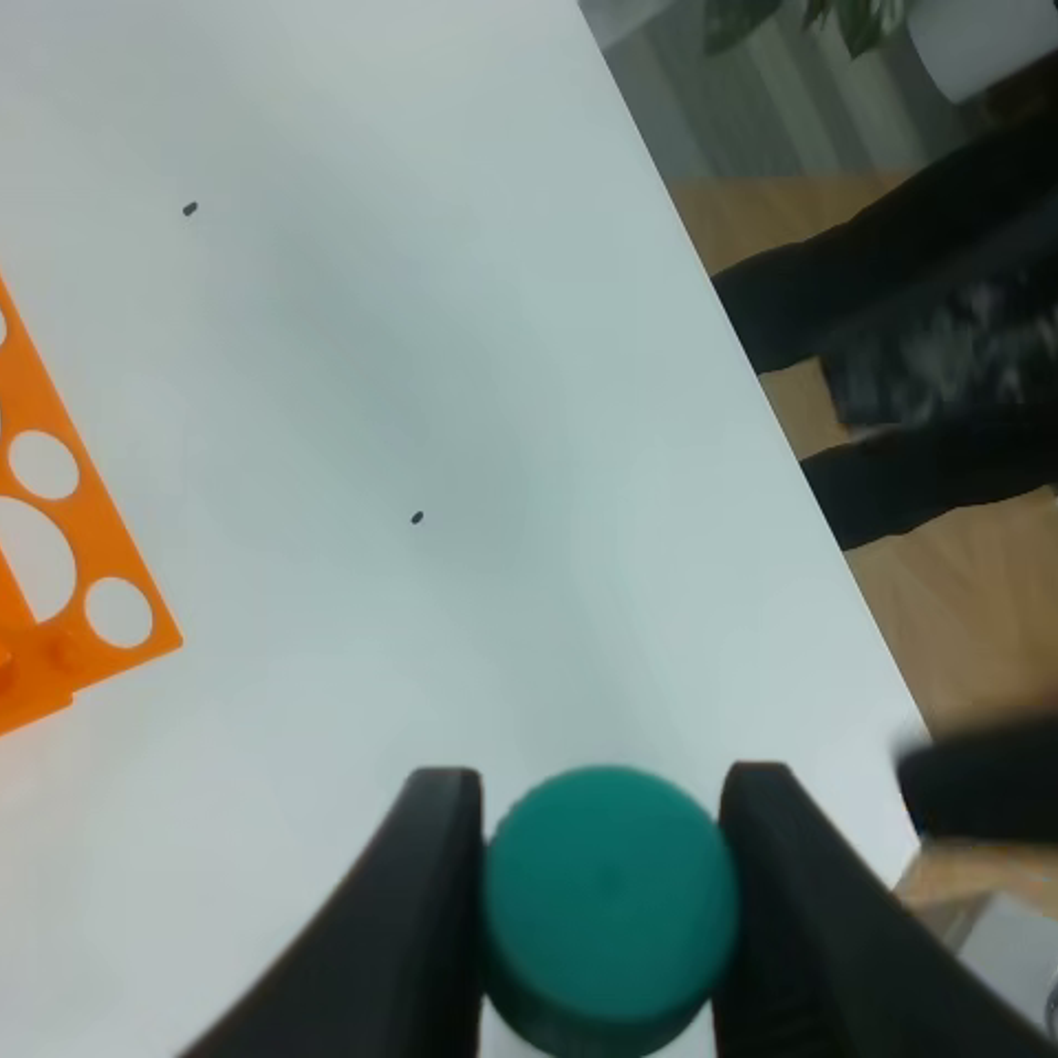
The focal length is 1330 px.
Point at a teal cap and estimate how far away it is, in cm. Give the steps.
Pixel: (609, 893)
Endpoints: (486, 911), (737, 911)
Span in pixels = 737 − 486 = 251 px
Physical span ≈ 2.0 cm
Distance from the camera = focal length × physical span / span in pixels = 1330 × 2.0 / 251 = 10.6 cm
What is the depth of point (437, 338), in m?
0.503
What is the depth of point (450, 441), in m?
0.486
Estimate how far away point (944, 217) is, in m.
1.340
